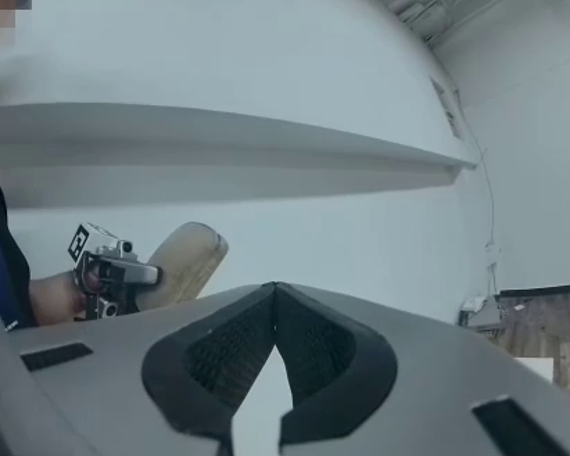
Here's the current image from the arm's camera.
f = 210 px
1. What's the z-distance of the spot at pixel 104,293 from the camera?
~25.1 centimetres
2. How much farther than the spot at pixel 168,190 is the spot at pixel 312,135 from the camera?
~11.4 centimetres
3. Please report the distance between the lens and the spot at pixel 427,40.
~170.9 centimetres
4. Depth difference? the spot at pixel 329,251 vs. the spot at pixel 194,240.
~46.4 centimetres
